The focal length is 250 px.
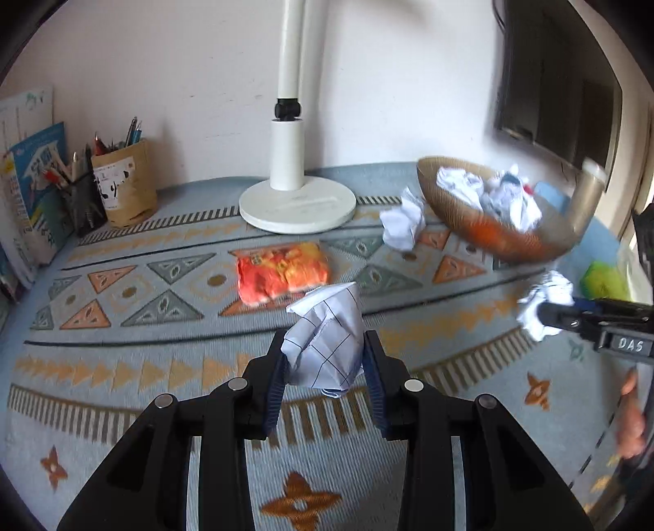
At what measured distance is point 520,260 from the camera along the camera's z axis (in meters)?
0.228

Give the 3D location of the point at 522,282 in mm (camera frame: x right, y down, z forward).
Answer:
(250, 12, 244)

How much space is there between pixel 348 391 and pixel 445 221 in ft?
0.769

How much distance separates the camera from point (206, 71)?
0.252m

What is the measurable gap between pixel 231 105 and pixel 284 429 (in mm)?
408

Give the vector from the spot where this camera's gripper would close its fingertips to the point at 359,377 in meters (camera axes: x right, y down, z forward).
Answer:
(0.024, 0.036, 0.028)

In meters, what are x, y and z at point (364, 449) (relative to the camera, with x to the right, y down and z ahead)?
(0.024, 0.105, 0.120)

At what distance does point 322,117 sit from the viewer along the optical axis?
351mm

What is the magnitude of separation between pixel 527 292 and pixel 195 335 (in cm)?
35.0

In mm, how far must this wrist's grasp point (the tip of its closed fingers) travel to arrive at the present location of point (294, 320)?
66

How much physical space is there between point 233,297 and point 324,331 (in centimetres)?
12.5

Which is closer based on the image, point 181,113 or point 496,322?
point 496,322

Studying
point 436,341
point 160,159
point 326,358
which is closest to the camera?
point 326,358

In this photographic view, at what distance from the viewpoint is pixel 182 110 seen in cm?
28.3

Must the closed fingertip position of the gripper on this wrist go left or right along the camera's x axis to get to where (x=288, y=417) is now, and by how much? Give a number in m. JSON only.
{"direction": "left", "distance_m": 0.021}

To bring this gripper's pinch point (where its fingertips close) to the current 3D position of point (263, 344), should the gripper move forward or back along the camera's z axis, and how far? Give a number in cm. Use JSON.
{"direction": "forward", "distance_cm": 4.5}

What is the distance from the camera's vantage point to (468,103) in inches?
14.17

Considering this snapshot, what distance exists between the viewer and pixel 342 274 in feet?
0.778

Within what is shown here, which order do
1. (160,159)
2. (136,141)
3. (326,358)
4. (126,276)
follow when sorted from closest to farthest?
(326,358), (126,276), (136,141), (160,159)

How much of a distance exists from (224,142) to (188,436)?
39.9 cm

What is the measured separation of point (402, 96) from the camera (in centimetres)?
34.4

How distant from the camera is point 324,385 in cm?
10.3

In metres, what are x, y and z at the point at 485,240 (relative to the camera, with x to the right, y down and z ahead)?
(0.176, -0.035, 0.231)

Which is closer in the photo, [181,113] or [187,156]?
[181,113]

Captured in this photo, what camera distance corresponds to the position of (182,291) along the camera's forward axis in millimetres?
207

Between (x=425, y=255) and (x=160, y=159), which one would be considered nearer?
(x=425, y=255)

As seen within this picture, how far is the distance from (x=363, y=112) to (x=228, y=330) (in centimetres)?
38.6
